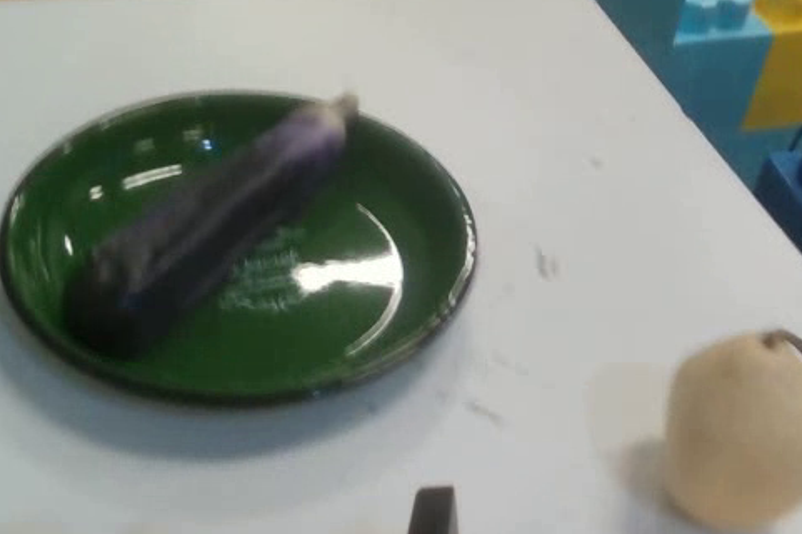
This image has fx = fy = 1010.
Compared to the eggplant, is the green plate near (339,297) more to the left or to the right in this photo?
right
Would the eggplant be narrow enough to fit between fingers spread 0.9 inches apart?
no
